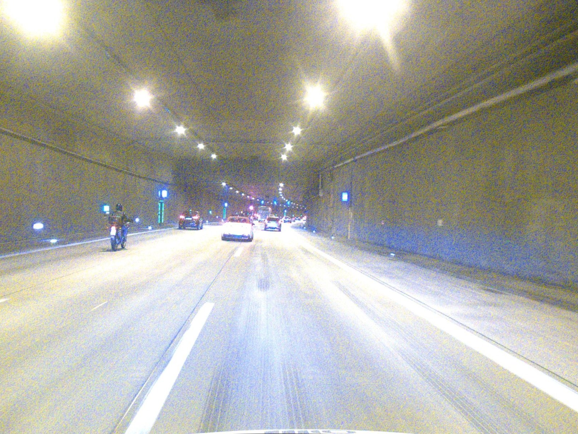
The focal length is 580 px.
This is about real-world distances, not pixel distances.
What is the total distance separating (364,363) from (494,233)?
11.4m

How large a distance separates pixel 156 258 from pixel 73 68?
20.9 feet

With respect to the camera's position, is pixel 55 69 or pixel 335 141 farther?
pixel 335 141

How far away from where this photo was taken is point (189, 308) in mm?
9536

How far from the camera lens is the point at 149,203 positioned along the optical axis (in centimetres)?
4919

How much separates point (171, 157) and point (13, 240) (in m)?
36.1

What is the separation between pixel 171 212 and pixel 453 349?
5585cm

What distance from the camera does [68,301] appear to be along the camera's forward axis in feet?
33.1

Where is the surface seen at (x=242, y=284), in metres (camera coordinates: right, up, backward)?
(-1.02, -1.42, -12.81)

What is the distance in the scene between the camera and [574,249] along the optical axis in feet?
40.4

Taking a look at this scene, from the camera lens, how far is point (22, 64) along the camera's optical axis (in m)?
17.8

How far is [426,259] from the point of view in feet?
69.1

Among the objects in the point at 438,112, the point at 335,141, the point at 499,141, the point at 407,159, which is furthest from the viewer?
the point at 335,141

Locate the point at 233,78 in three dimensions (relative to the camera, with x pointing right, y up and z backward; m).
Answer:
(-1.90, 4.45, -19.68)

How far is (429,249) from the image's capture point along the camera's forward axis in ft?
74.5

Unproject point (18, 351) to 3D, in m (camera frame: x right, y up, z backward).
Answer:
(-3.00, -1.42, -6.44)

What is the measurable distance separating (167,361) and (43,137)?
22.0 meters

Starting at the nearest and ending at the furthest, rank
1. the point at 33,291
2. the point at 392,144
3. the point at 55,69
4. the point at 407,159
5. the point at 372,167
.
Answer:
the point at 33,291 < the point at 55,69 < the point at 407,159 < the point at 392,144 < the point at 372,167

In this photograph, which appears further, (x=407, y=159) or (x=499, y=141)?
(x=407, y=159)

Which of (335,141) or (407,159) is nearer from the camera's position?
(407,159)

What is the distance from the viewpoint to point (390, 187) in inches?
1164

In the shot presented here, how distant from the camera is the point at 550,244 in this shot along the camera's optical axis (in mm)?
13313

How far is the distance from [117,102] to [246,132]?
12.0m
